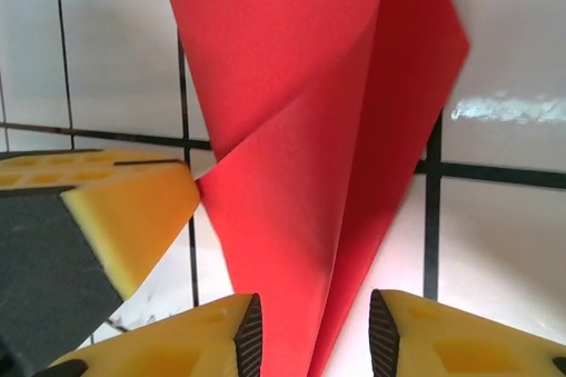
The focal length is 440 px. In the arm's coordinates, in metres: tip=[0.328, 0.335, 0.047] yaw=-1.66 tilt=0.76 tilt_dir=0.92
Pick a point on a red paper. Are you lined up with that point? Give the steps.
Red paper: at (325, 45)
Spot straight below the gripper: (395, 268)
Offset right in the picture ≈ -0.017 m
Offset up in the picture ≈ 0.061 m
Picture right, in the arm's axes = (cos(yaw), sin(yaw)) = (cos(-1.66), sin(-1.66)) = (-0.089, -0.996)
Picture up, in the arm's axes = (-sin(yaw), cos(yaw)) = (0.996, -0.089)
Move = offset right × picture right + offset up × picture up = -0.017 × (-0.089, -0.996) + 0.061 × (0.996, -0.089) = (0.062, 0.012) m
Target = tip + move = (0.328, 0.335) + (0.062, 0.012) = (0.390, 0.347) m
Distance to move = √(0.062² + 0.012²) = 0.063 m
Lined up (within 0.02 m)? 0.063 ≥ 0.02, so no
